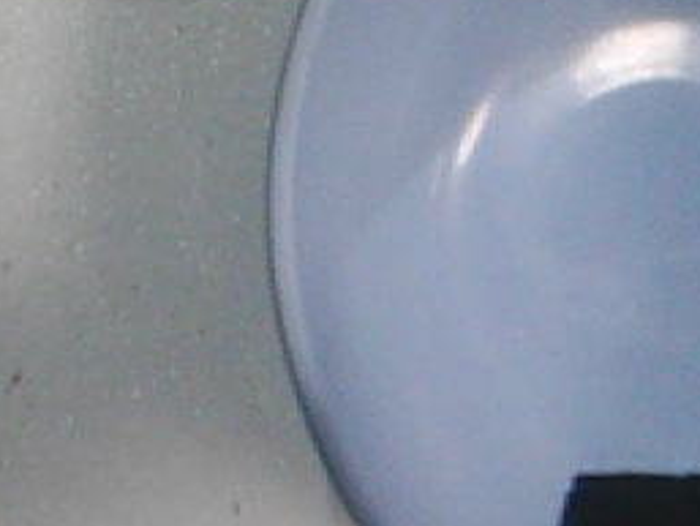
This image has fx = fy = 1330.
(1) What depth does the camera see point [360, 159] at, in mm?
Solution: Around 193 mm.
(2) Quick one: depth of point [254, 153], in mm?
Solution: 216 mm or so.
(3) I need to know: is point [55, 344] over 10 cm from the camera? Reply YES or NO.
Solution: YES
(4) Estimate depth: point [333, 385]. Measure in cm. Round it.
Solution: Roughly 16 cm from the viewpoint.
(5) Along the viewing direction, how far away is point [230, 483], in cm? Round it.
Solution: 21 cm from the camera.
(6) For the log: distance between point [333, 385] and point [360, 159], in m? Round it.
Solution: About 0.04 m apart.
